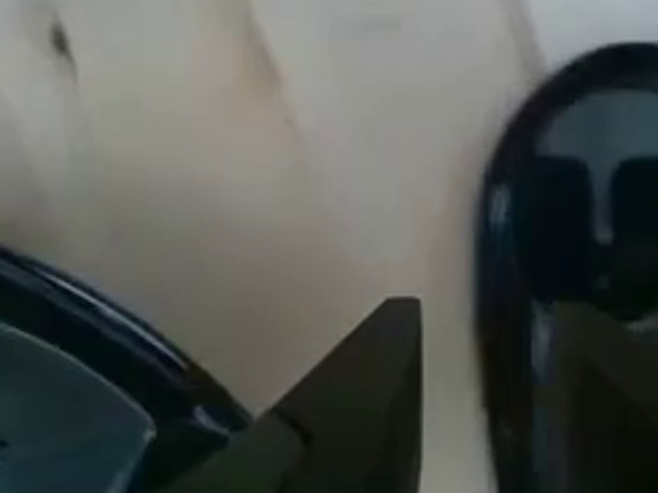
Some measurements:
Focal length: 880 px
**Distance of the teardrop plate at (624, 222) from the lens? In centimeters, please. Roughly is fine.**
About 15 centimeters from the camera.

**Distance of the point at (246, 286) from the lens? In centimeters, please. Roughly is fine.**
About 16 centimeters from the camera.

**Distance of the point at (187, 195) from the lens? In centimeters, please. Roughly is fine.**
About 16 centimeters from the camera.

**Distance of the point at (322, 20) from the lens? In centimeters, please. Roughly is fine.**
About 15 centimeters from the camera.

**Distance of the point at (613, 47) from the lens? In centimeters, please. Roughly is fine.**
About 14 centimeters from the camera.

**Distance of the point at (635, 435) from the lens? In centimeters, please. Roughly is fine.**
About 8 centimeters from the camera.

